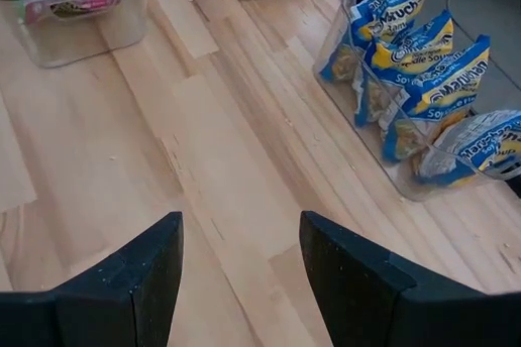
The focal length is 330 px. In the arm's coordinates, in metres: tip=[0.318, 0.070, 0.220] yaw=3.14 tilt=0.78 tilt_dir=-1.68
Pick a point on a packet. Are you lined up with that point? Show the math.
Packet: at (437, 98)
Spot straight below the gripper: (199, 282)
Gap right in the image ≈ 0.247 m
Gap up in the image ≈ 0.183 m
Image right, in the arm's axes = (cos(yaw), sin(yaw)) = (cos(3.14), sin(3.14)) = (-1.000, 0.002)
Image up, in the arm's axes = (-sin(yaw), cos(yaw)) = (-0.002, -1.000)
Move = gap right * image right + gap up * image up = 0.247 * (-1.000, 0.002) + 0.183 * (-0.002, -1.000) = (-0.247, -0.183) m
New position = tip + move = (0.318, 0.070) + (-0.247, -0.183) = (0.071, -0.113) m
Distance to move = sqrt((-0.247)^2 + (-0.183)^2) = 0.307 m
Lined up (within 0.02 m)? 0.307 >= 0.02, so no
